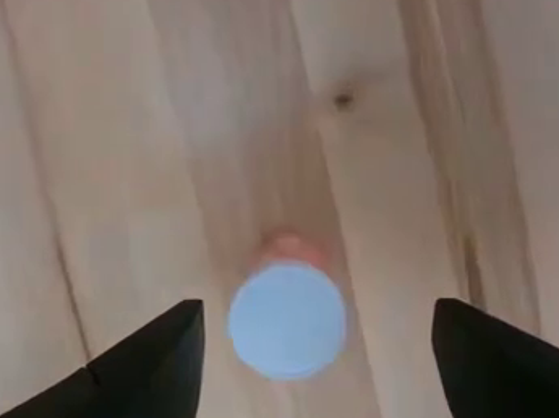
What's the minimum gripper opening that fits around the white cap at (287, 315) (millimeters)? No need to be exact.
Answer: around 27 mm
